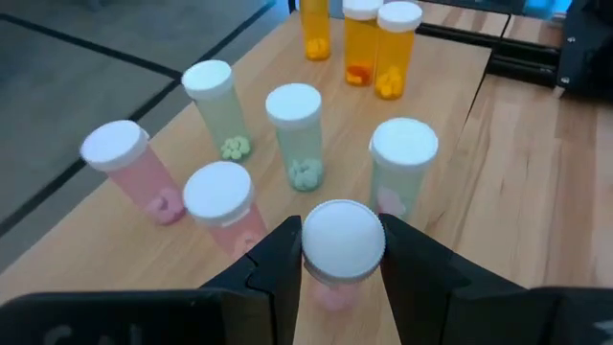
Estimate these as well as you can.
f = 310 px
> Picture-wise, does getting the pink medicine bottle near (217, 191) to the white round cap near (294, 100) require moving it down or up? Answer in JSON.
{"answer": "up"}
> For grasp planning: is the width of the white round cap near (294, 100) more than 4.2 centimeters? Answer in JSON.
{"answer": false}
